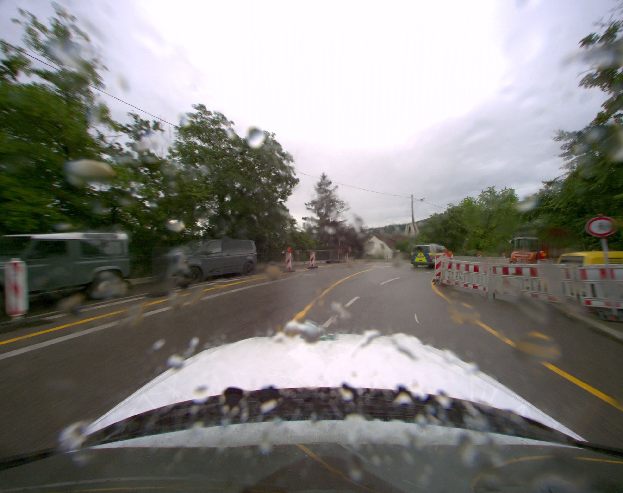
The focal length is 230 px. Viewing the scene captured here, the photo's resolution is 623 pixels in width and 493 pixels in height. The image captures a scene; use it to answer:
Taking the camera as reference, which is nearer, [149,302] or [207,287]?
[149,302]

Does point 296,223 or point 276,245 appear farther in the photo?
point 296,223

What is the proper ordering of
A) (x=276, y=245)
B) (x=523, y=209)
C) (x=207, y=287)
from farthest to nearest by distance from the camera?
1. (x=276, y=245)
2. (x=523, y=209)
3. (x=207, y=287)

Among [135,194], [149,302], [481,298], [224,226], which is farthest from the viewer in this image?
[224,226]

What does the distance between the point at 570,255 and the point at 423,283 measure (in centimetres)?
463

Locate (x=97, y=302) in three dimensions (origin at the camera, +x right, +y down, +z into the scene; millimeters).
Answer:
(-6298, 1618, 6713)

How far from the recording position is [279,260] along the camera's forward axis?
70.3 feet

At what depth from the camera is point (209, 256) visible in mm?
10425

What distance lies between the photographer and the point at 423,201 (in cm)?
3313

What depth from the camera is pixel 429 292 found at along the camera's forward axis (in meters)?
8.21

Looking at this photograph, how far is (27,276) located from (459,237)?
43289mm

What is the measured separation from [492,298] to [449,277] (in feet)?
10.4

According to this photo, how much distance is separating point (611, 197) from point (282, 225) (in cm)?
1750

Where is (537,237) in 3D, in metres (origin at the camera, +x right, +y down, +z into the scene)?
(14.96, -0.49, 15.75)

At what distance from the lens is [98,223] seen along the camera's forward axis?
10.6 metres

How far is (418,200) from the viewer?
3206 centimetres

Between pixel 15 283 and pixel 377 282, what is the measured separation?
34.6 feet

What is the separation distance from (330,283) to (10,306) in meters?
8.44

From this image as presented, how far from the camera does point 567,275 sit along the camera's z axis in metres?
5.80

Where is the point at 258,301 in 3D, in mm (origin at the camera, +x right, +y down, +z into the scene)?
(-1650, 1578, 6679)

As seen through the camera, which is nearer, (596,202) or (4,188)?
(4,188)

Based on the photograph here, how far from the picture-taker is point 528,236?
16.1 m

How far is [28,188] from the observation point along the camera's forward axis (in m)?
8.03
